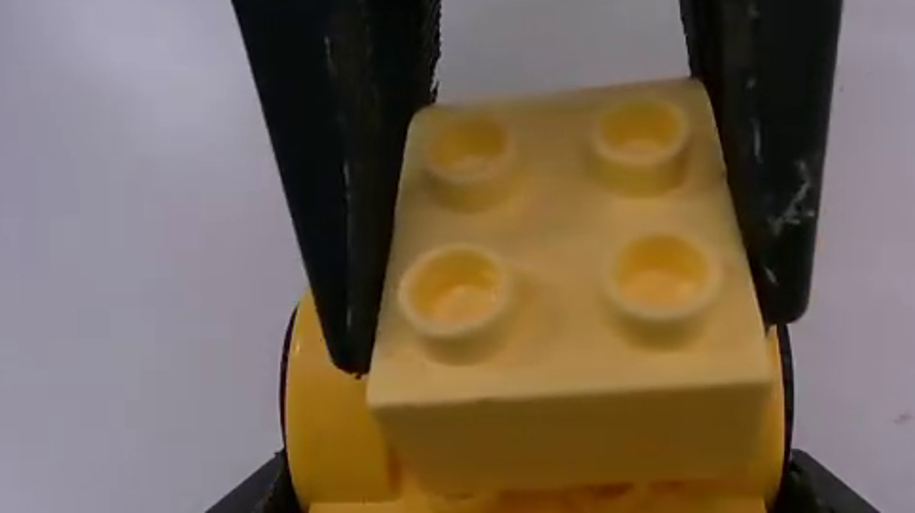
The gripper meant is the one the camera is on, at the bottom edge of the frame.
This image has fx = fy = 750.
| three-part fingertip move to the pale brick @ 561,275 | right 0.2 cm / up 3.9 cm / back 1.1 cm |
